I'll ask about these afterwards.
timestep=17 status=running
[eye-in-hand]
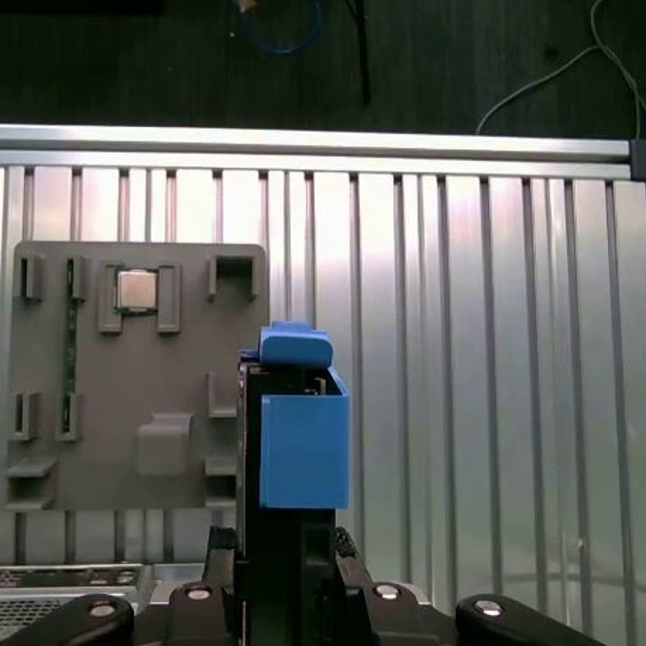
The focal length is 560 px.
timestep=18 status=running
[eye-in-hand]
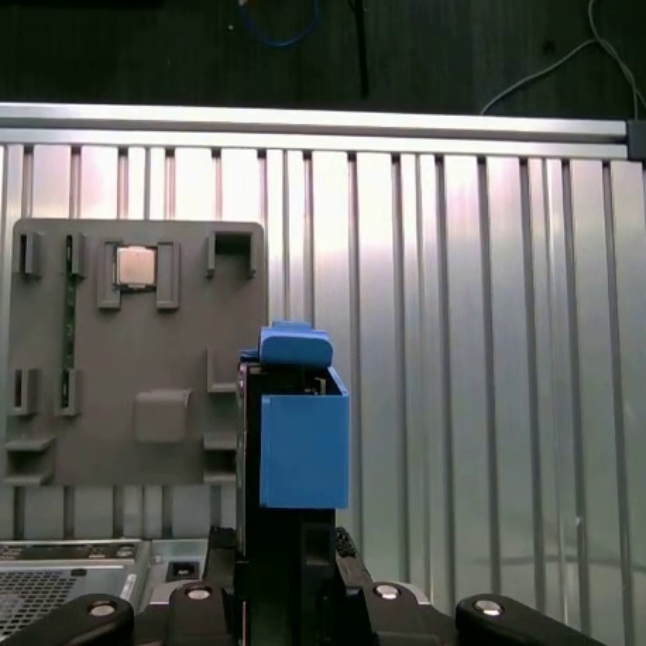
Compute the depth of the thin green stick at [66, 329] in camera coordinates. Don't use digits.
eighteen inches

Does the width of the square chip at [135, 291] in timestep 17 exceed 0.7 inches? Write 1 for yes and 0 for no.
1

